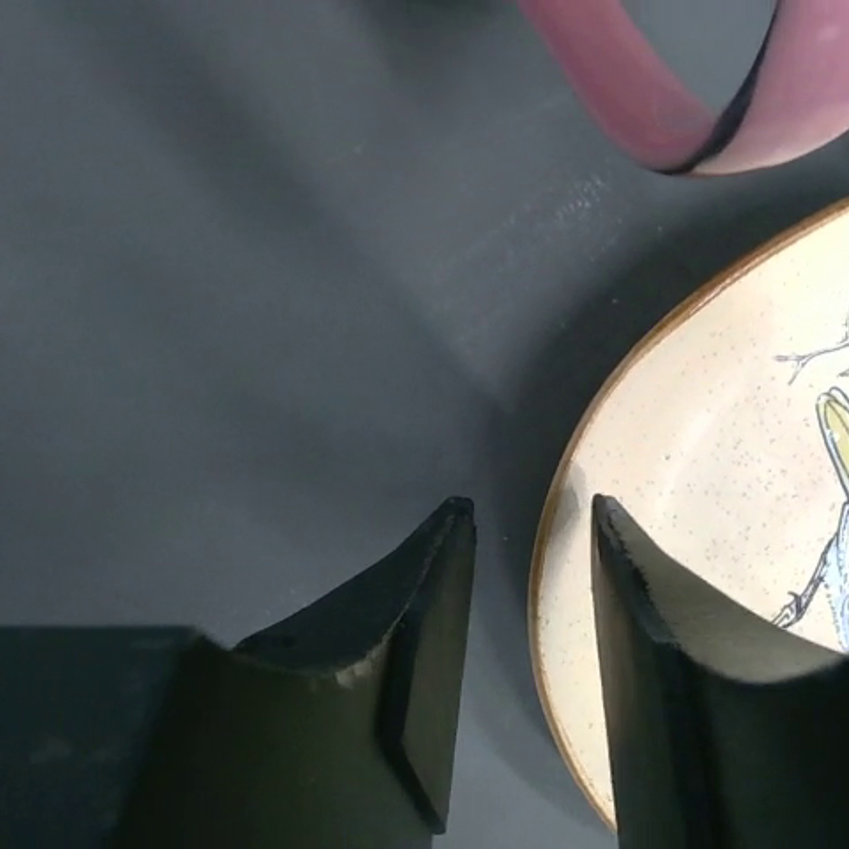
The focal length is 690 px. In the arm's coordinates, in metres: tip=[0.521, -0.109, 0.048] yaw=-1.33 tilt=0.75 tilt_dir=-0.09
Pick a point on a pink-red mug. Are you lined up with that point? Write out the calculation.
Pink-red mug: pixel (832, 57)
Going straight down, the gripper lands at: (503, 487)
Error right in the picture ≈ 0.004 m
Error up in the picture ≈ 0.066 m
Picture right, in the arm's axes = (cos(yaw), sin(yaw)) = (cos(-1.33), sin(-1.33)) = (0.238, -0.971)
Picture up, in the arm's axes = (-sin(yaw), cos(yaw)) = (0.971, 0.238)
Move = error right × picture right + error up × picture up = 0.004 × (0.238, -0.971) + 0.066 × (0.971, 0.238) = (0.065, 0.012) m
Goal = tip + move = (0.521, -0.109) + (0.065, 0.012) = (0.586, -0.097) m
Distance to move = √(0.065² + 0.012²) = 0.066 m
Lined up (within 0.02 m)? 0.066 ≥ 0.02, so no
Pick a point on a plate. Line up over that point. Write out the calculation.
Plate: pixel (841, 432)
Going straight down, the gripper lands at: (503, 487)
Error right in the picture ≈ 0.095 m
Error up in the picture ≈ 0.010 m
Picture right, in the arm's axes = (cos(yaw), sin(yaw)) = (cos(-1.33), sin(-1.33)) = (0.238, -0.971)
Picture up, in the arm's axes = (-sin(yaw), cos(yaw)) = (0.971, 0.238)
Move = error right × picture right + error up × picture up = 0.095 × (0.238, -0.971) + 0.010 × (0.971, 0.238) = (0.032, -0.090) m
Goal = tip + move = (0.521, -0.109) + (0.032, -0.090) = (0.553, -0.199) m
Distance to move = √(0.032² + (-0.090)²) = 0.096 m
Lined up before the move (within 0.02 m)? 0.096 ≥ 0.02, so no
